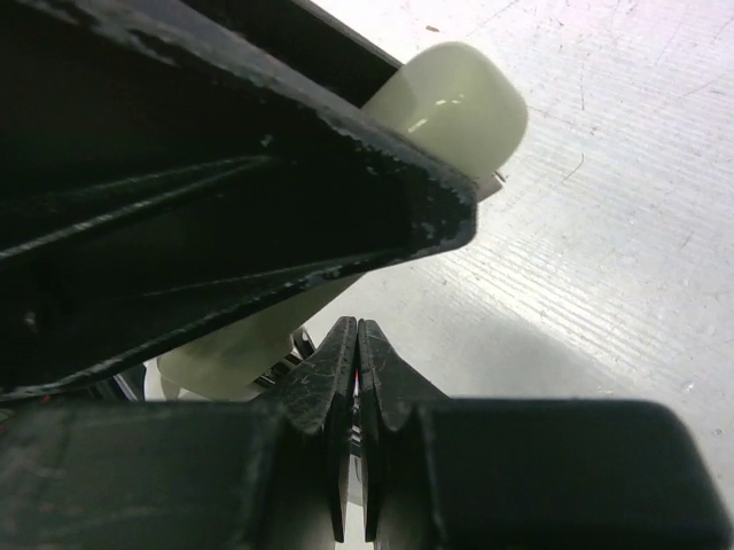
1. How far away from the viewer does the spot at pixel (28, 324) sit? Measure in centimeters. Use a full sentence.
The range from the camera to the spot at pixel (28, 324) is 7.2 cm.
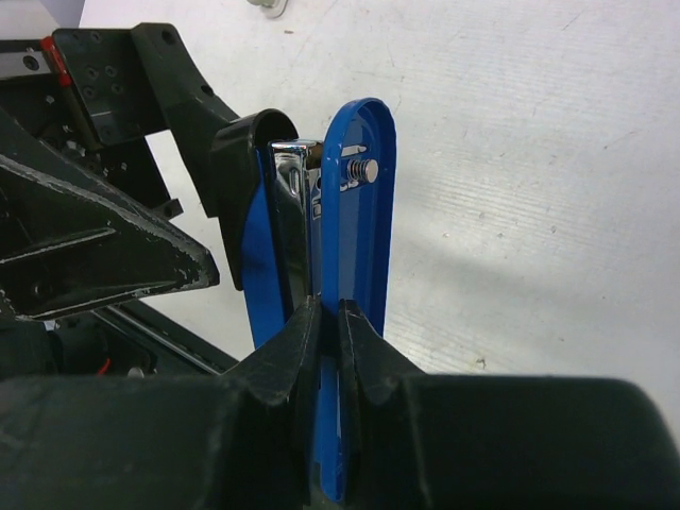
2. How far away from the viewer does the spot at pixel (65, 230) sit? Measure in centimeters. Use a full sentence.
The range from the camera to the spot at pixel (65, 230) is 14.0 cm.
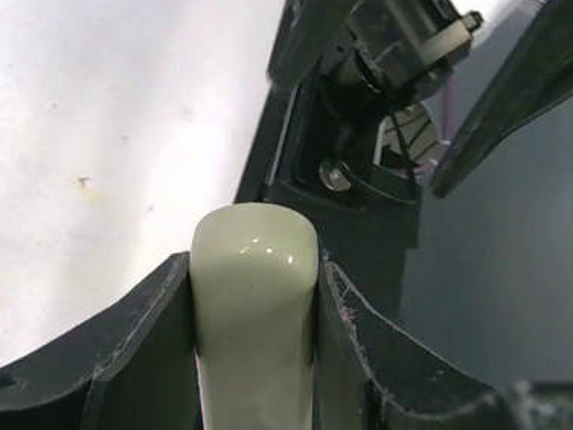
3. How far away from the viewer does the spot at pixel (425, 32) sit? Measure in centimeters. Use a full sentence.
The range from the camera to the spot at pixel (425, 32) is 40.5 cm.
